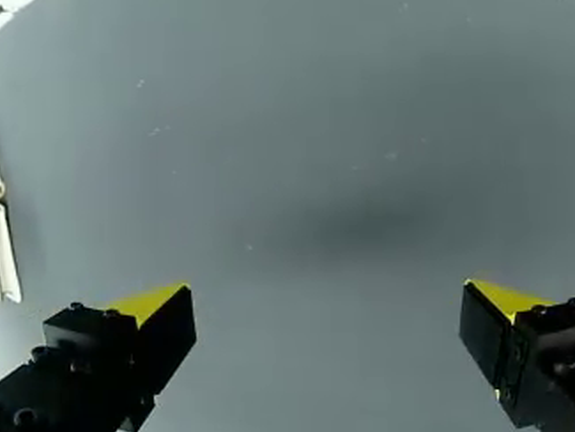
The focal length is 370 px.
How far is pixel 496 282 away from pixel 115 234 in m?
0.28

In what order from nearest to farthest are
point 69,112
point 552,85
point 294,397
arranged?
point 552,85 < point 294,397 < point 69,112

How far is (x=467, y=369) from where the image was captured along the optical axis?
7.89 inches

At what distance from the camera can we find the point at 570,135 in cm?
15.6

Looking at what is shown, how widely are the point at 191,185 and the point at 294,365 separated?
5.57 inches

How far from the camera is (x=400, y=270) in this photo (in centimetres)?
20.6

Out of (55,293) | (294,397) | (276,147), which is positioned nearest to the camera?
(276,147)

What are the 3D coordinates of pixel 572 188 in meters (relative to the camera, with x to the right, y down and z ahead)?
(0.153, -0.008, 0.160)

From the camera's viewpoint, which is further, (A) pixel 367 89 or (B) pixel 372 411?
(B) pixel 372 411

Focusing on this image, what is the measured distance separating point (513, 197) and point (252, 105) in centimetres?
16.4

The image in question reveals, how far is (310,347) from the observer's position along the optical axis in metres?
0.24

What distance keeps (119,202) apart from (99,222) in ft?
0.11

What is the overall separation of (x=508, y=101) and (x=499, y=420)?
0.21 meters

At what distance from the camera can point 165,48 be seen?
24.4cm

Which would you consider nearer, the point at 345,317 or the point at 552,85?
the point at 552,85

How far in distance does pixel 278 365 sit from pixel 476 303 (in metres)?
0.18

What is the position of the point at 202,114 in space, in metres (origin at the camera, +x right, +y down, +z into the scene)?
(-0.058, -0.066, 0.239)

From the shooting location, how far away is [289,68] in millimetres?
210

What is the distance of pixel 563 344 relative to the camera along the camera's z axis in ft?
0.20

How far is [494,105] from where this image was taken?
170 mm

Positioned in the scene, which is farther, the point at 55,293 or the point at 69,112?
the point at 55,293

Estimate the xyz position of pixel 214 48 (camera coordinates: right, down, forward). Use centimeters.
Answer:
(-5.0, -10.9, 22.8)

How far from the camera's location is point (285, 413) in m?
0.26
